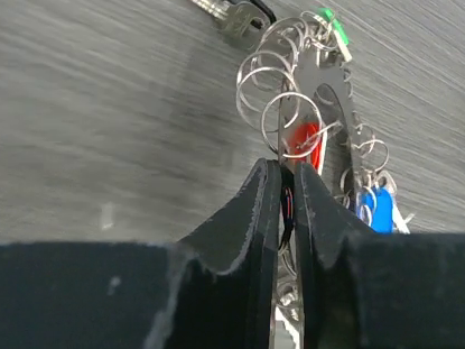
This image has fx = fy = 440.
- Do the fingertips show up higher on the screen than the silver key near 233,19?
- no
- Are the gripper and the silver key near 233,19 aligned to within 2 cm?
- no
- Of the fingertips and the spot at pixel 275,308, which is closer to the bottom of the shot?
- the spot at pixel 275,308
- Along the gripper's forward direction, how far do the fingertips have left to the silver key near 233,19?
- about 11.0 cm
